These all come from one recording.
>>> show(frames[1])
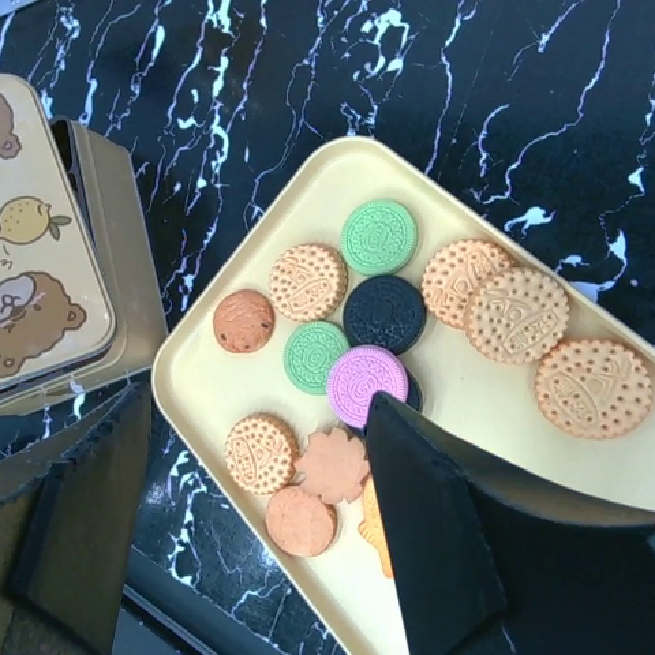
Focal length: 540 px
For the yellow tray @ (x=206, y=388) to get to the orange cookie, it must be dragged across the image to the right.
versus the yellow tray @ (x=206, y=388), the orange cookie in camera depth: closer
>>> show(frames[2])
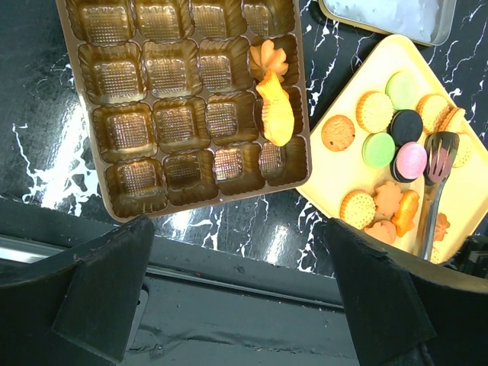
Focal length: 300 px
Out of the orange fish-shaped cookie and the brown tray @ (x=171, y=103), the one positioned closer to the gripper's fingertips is the orange fish-shaped cookie.
